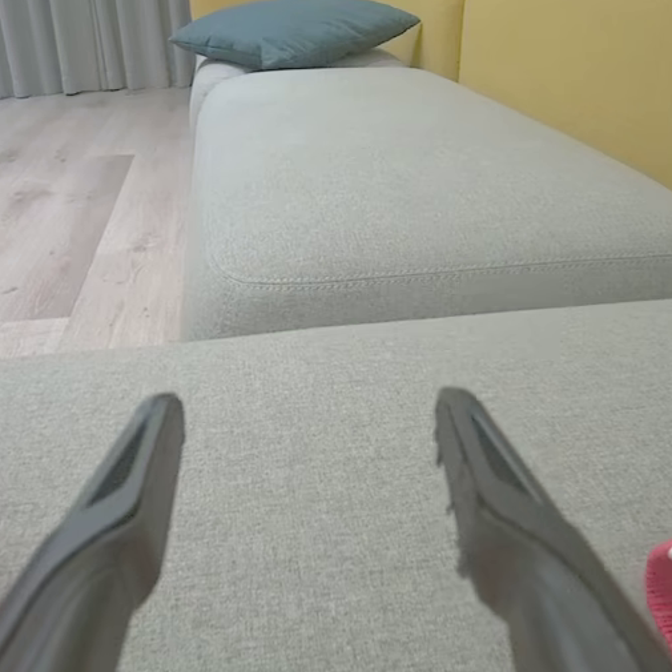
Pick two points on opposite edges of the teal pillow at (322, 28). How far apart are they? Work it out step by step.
Actual size: about 64.5 cm
Edges: (172, 40), (417, 21)
Size in pixels = sqrt((417 - 172)^2 + (40 - 21)^2) = 246 px
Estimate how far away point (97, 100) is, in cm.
317.9
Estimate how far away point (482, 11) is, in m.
1.35
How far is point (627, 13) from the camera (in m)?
0.87
